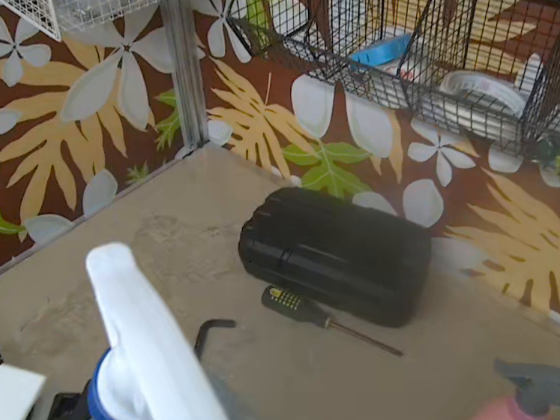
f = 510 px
Please tell me the depth of the black case at (340, 250) as seen from the camera.
Roughly 655 mm.

width check, the black case at (340, 250) vs 90 mm: is it wider
Yes or no?
Yes.

In the real world, how long is the black case at (340, 250)?
Roughly 245 mm.

